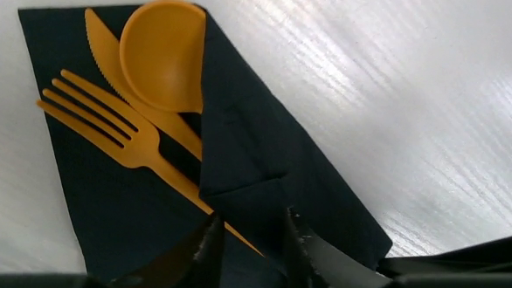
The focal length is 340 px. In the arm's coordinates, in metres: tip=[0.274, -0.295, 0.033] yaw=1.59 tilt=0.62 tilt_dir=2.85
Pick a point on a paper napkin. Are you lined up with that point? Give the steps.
Paper napkin: at (262, 156)
Going straight down, the gripper lands at: (250, 212)
Gap right in the picture ≈ 0.006 m
Gap up in the picture ≈ 0.025 m
Picture right, in the arm's axes = (cos(yaw), sin(yaw)) = (cos(1.59), sin(1.59)) = (-0.019, 1.000)
Picture up, in the arm's axes = (-sin(yaw), cos(yaw)) = (-1.000, -0.019)
Move = gap right × picture right + gap up × picture up = 0.006 × (-0.019, 1.000) + 0.025 × (-1.000, -0.019) = (-0.025, 0.006) m
Goal = tip + move = (0.274, -0.295) + (-0.025, 0.006) = (0.249, -0.289) m
Length of the move = √((-0.025)² + 0.006²) = 0.026 m
Lined up (within 0.02 m)? 0.026 ≥ 0.02, so no
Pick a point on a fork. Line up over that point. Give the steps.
Fork: at (106, 120)
Going straight down, the gripper lands at: (250, 212)
Gap right in the picture ≈ -0.057 m
Gap up in the picture ≈ 0.042 m
Picture right, in the arm's axes = (cos(yaw), sin(yaw)) = (cos(1.59), sin(1.59)) = (-0.019, 1.000)
Picture up, in the arm's axes = (-sin(yaw), cos(yaw)) = (-1.000, -0.019)
Move = gap right × picture right + gap up × picture up = -0.057 × (-0.019, 1.000) + 0.042 × (-1.000, -0.019) = (-0.041, -0.058) m
Goal = tip + move = (0.274, -0.295) + (-0.041, -0.058) = (0.233, -0.353) m
Length of the move = √((-0.041)² + (-0.058)²) = 0.071 m
Lined up before the move (within 0.02 m)? 0.071 ≥ 0.02, so no
